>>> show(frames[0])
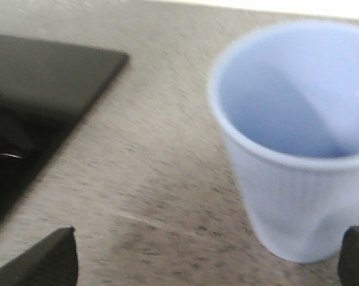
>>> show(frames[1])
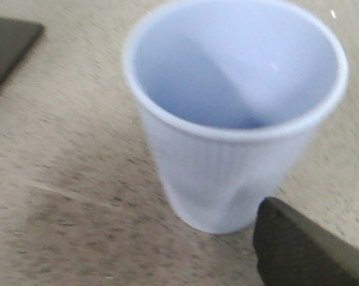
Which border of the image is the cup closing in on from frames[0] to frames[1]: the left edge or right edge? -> left edge
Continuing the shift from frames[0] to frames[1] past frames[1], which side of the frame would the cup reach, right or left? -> left
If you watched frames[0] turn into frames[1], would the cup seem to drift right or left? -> left
